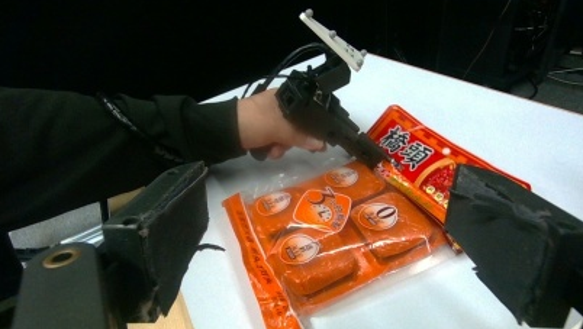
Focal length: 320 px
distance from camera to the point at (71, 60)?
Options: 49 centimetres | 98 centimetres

98 centimetres

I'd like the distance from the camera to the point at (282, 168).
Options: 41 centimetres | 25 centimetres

41 centimetres

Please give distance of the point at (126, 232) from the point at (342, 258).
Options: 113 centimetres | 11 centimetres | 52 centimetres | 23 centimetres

23 centimetres

